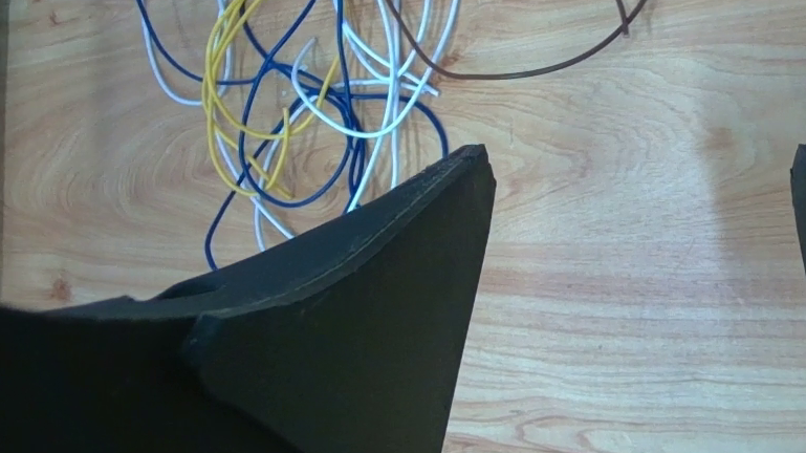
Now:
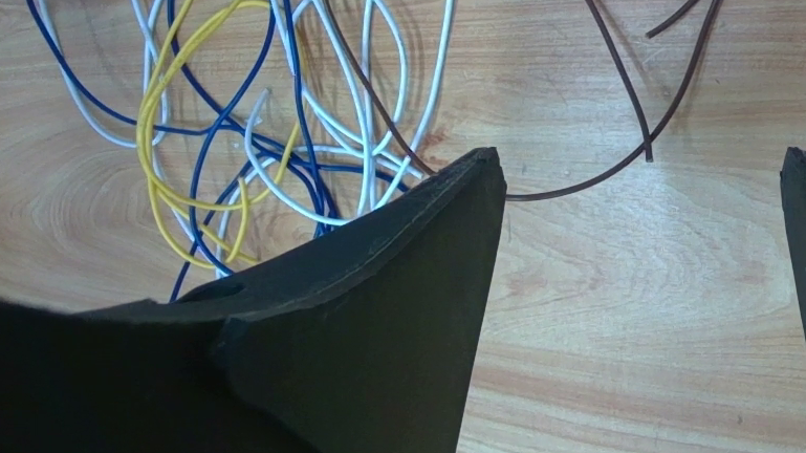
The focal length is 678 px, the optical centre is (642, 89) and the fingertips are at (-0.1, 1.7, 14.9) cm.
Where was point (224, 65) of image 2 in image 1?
[281, 24]
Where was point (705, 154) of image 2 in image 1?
[676, 37]
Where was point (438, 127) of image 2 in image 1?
[454, 49]
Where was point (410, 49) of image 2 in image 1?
out of view
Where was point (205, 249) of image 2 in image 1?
[251, 179]
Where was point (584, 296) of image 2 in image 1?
[575, 184]
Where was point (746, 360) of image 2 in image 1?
[719, 225]
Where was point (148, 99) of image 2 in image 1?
[213, 58]
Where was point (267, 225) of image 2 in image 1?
[304, 162]
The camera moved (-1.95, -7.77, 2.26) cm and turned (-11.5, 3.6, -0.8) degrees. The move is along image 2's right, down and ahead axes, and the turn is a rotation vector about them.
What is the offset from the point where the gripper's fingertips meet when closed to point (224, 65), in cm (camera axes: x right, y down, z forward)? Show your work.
In image 1: (281, 24)
Lens distortion: small
Corrected for the turn = (281, 24) rotated by (11.5, -3.6, 0.8) degrees = (209, -129)
Shift in y = -129 - 65 = -194 px
Pixels from centre = -129 - 89 = -218 px
Depth = (focal length * move down - pixels from centre * move ahead) / shift = (678 * (-7.77) - (-218) * 2.26) / (-194) = (-5268.06 - (-492.68)) / (-194) = -4775.38 / (-194) = 24.6 cm
Right of the camera = (x - centre x) * depth / focal length = (224 - 642) * 24.6 / 678 = -15.2 cm
Down from the camera = (y - centre y) * depth / focal length = (65 - 89) * 24.6 / 678 = -0.9 cm
Offset = (right, down, depth) - fingertips = (-15.2, -0.9, 24.6) - (-0.1, 1.7, 14.9) = (-15.1, -2.6, 9.7) cm
Would closing now pinch that exact spot? no
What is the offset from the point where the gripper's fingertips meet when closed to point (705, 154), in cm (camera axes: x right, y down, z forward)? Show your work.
In image 1: (676, 37)
Lens distortion: small
Corrected for the turn = (676, 37) rotated by (11.5, -3.6, 0.8) degrees = (635, -104)
Shift in y = -104 - 154 = -258 px
Pixels from centre = -104 - 89 = -193 px
Depth = (focal length * move down - pixels from centre * move ahead) / shift = (678 * (-7.77) - (-193) * 2.26) / (-258) = (-5268.06 - (-436.18)) / (-258) = -4831.88 / (-258) = 18.7 cm
Right of the camera = (x - centre x) * depth / focal length = (705 - 642) * 18.7 / 678 = 1.7 cm
Down from the camera = (y - centre y) * depth / focal length = (154 - 89) * 18.7 / 678 = 1.8 cm
Offset = (right, down, depth) - fingertips = (1.7, 1.8, 18.7) - (-0.1, 1.7, 14.9) = (1.8, 0.1, 3.8) cm
Would closing now pinch that exact spot? no
